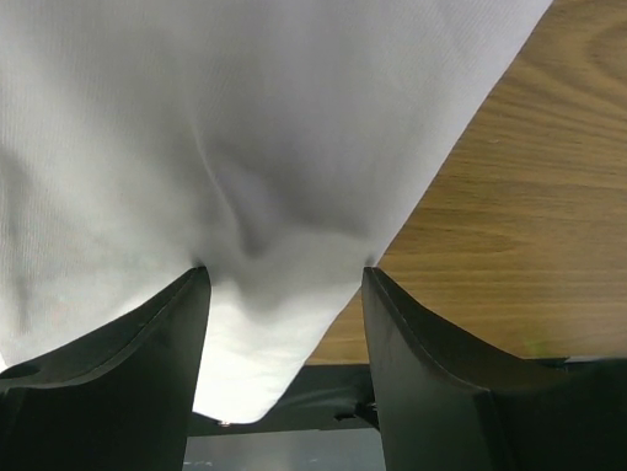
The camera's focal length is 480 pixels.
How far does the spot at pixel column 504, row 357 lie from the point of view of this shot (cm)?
8.2 cm
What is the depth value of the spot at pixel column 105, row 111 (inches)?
3.8 in
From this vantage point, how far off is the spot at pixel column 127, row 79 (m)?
0.091 m
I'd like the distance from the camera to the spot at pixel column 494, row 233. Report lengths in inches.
6.2 in
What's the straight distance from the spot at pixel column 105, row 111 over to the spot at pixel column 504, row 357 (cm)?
8.9 cm
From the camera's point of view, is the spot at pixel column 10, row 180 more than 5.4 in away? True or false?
false
